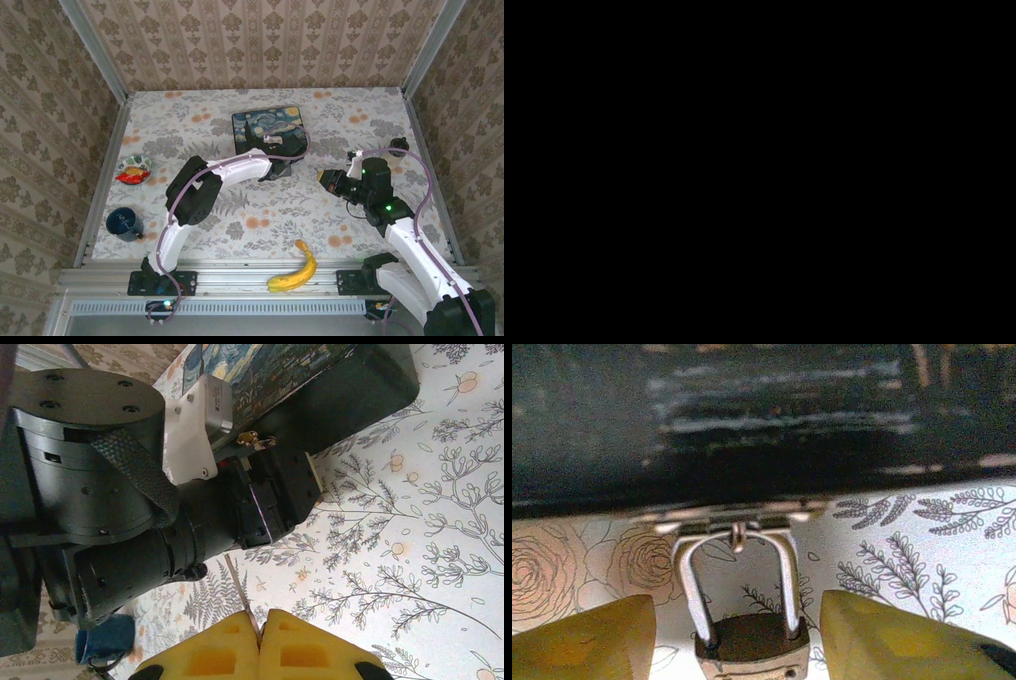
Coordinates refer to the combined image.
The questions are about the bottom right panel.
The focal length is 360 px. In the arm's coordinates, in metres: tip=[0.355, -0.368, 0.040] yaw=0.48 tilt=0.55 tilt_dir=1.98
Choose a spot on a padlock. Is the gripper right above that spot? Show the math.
Padlock: pixel (750, 658)
Where the gripper would land: (734, 592)
Offset right in the picture: about 0.004 m
Offset up in the picture: about -0.014 m
Picture right, in the arm's axes = (cos(yaw), sin(yaw)) = (cos(0.48), sin(0.48)) = (0.887, 0.462)
Picture up, in the arm's axes = (-sin(yaw), cos(yaw)) = (-0.462, 0.887)
Move = offset right * picture right + offset up * picture up = 0.004 * (0.887, 0.462) + (-0.014) * (-0.462, 0.887) = (0.010, -0.011) m
Goal = tip + move = (0.355, -0.368) + (0.010, -0.011) = (0.365, -0.379) m
Length of the move = sqrt(0.010^2 + (-0.011)^2) = 0.015 m
Lined up (within 0.02 m)? 0.015 < 0.02, so yes
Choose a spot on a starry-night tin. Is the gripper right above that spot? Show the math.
Starry-night tin: pixel (664, 378)
Where the gripper would land: (734, 592)
Offset right in the picture: about -0.011 m
Offset up in the picture: about 0.040 m
Picture right, in the arm's axes = (cos(yaw), sin(yaw)) = (cos(0.48), sin(0.48)) = (0.887, 0.462)
Picture up, in the arm's axes = (-sin(yaw), cos(yaw)) = (-0.462, 0.887)
Move = offset right * picture right + offset up * picture up = -0.011 * (0.887, 0.462) + 0.040 * (-0.462, 0.887) = (-0.028, 0.030) m
Goal = tip + move = (0.355, -0.368) + (-0.028, 0.030) = (0.327, -0.338) m
Length of the move = sqrt((-0.028)^2 + 0.030^2) = 0.041 m
Lined up (within 0.02 m)? 0.041 >= 0.02, so no
